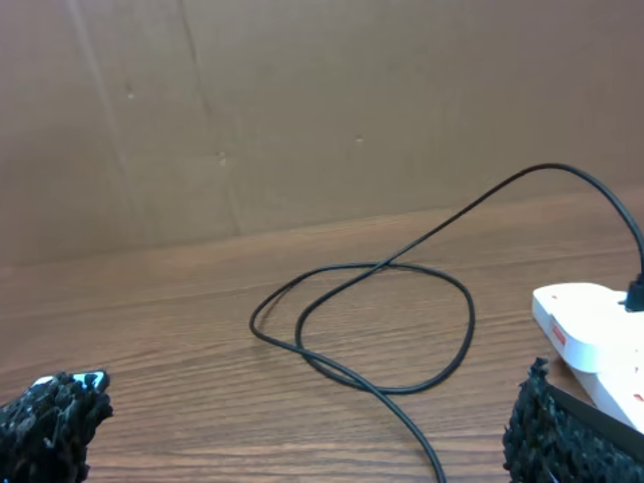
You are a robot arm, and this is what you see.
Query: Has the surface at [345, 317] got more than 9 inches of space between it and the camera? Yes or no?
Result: Yes.
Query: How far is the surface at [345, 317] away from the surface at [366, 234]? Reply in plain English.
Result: The 3D distance between the surface at [345, 317] and the surface at [366, 234] comes to 183 millimetres.
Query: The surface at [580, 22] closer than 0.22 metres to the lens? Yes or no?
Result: No.
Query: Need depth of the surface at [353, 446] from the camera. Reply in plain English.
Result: Measured from the camera, the surface at [353, 446] is 299 millimetres away.
